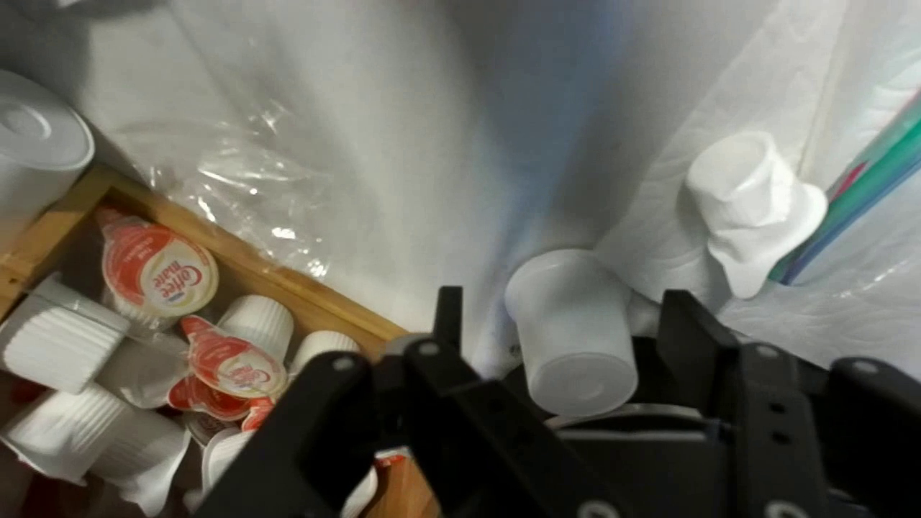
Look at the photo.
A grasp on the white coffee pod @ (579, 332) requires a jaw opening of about 4 centimetres.
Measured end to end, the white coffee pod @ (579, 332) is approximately 6 centimetres.
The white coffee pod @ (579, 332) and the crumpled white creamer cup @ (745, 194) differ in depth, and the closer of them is the crumpled white creamer cup.
